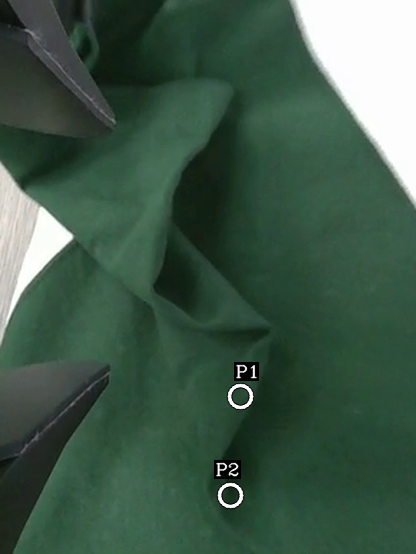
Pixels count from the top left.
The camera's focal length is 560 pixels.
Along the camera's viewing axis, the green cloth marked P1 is 18.8 cm out.
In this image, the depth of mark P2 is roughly 18.1 cm.
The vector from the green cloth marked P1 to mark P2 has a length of 3.1 cm.
